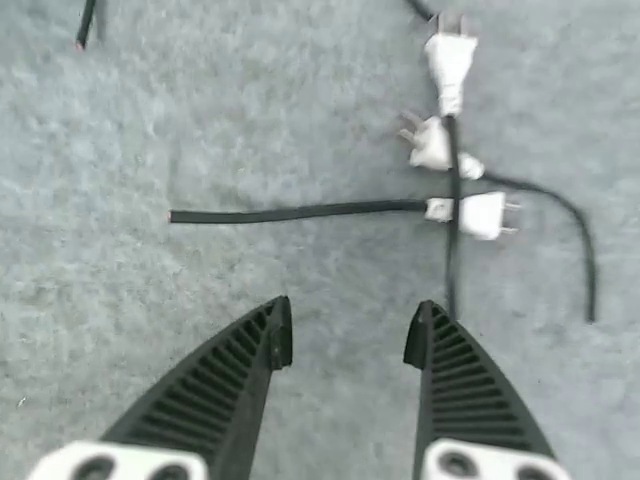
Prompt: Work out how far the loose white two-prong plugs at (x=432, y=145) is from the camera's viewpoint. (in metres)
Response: 0.224 metres

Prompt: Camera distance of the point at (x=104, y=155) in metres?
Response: 0.205 metres

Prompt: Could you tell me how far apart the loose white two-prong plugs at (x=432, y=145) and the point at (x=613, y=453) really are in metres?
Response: 0.207 metres

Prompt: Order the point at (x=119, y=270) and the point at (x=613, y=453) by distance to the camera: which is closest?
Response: the point at (x=119, y=270)

